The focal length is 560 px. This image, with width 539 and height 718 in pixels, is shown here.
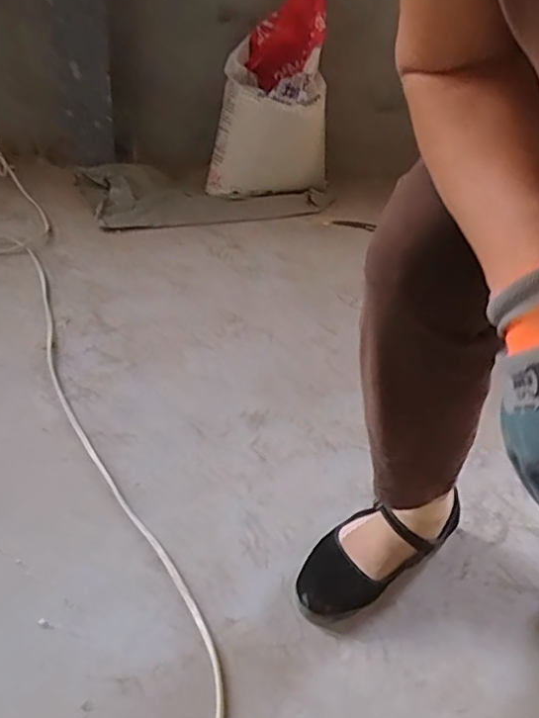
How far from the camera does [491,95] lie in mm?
365

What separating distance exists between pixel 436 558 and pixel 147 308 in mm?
725

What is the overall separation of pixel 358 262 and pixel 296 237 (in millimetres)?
270

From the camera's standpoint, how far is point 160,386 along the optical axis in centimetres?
97.7

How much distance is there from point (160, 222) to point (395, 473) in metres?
1.106

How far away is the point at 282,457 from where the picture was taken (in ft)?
2.891

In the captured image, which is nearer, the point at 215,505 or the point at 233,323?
the point at 215,505

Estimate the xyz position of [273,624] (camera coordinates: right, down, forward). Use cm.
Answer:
(0.4, 31.7, 66.9)

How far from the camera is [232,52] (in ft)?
5.186

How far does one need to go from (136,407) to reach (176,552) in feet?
0.960

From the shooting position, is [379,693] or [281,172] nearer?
[379,693]

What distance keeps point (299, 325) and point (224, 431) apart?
0.360 m

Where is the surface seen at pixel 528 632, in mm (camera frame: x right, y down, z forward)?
(319, 337, 695)

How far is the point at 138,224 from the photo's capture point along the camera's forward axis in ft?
4.739

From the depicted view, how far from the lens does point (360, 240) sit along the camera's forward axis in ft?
4.999

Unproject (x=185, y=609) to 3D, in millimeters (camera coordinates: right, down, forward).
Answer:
(-100, 297, 662)

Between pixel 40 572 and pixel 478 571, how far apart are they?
0.565m

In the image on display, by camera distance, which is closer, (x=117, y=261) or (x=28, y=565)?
(x=28, y=565)

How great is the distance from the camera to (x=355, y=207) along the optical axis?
1837 millimetres

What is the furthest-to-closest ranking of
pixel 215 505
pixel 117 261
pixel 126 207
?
1. pixel 126 207
2. pixel 117 261
3. pixel 215 505

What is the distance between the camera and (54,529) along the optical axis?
2.404 feet

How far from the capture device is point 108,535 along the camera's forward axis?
737 mm

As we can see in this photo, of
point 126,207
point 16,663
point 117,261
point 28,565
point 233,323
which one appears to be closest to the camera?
point 16,663
